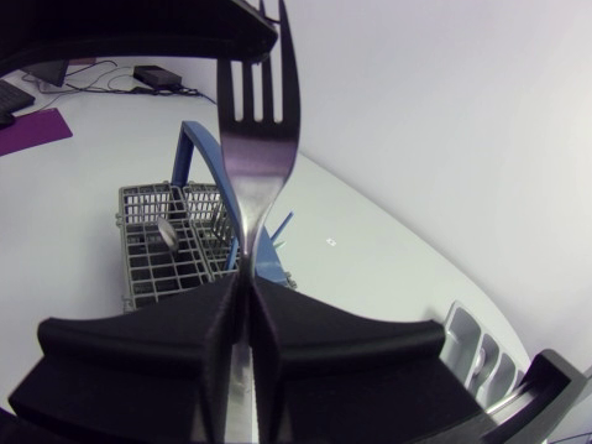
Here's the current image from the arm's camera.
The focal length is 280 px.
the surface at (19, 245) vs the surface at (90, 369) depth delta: 22.5 centimetres
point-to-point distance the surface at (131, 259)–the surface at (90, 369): 21.0 centimetres
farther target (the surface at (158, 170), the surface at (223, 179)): the surface at (158, 170)
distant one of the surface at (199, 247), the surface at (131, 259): the surface at (199, 247)
